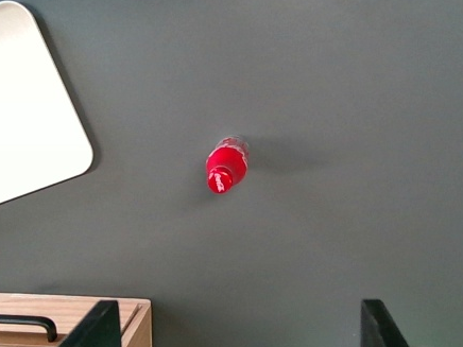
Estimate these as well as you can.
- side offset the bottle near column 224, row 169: 0.03m left
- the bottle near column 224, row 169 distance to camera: 0.46m
